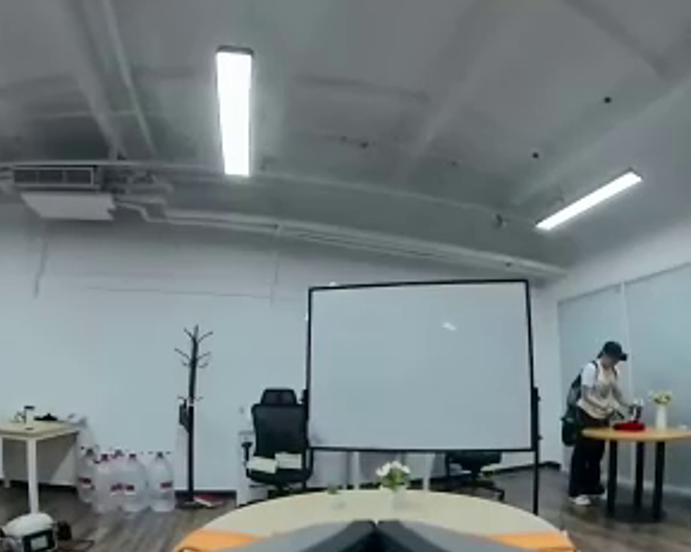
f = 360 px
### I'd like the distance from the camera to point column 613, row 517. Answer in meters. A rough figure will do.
about 2.09 meters

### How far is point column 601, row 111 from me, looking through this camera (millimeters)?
about 2913 millimeters

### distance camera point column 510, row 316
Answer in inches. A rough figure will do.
about 68 inches

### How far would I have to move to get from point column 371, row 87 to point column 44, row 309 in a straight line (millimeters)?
about 3978 millimeters

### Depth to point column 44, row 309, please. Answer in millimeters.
about 3344 millimeters

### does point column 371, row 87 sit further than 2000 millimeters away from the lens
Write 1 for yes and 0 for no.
1

